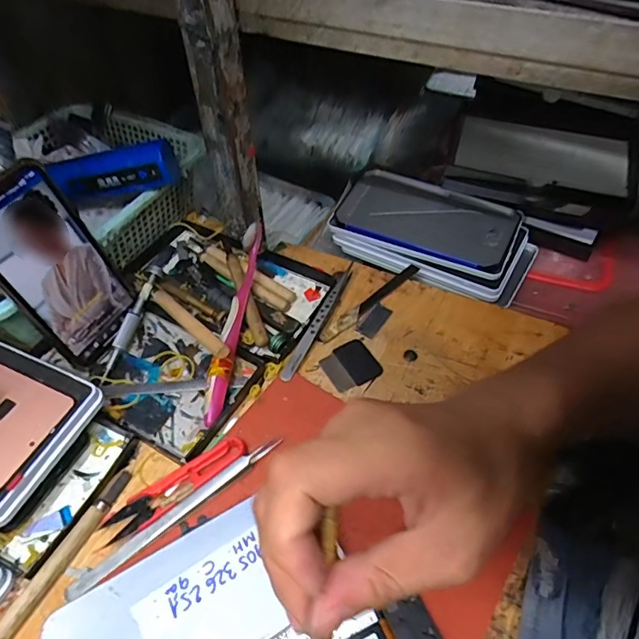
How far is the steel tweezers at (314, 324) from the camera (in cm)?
43.0
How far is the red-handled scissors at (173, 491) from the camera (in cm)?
32.7
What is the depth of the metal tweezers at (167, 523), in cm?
32.0
